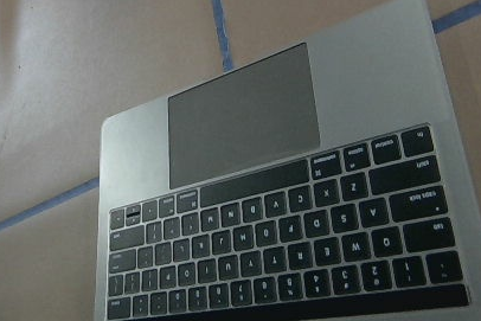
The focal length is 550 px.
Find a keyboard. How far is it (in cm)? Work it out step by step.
Pixel: (337, 232)
Endpoints: (274, 166), (287, 320)
Span in pixels = sqrt((287 - 274)**2 + (320 - 166)**2) = 155 px
Actual span ~ 10.6 cm
Depth = focal length * actual span / span in pixels = 550 * 10.6 / 155 = 37.6 cm
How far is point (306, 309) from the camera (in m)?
0.349
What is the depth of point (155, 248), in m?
0.445
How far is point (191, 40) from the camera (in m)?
0.506
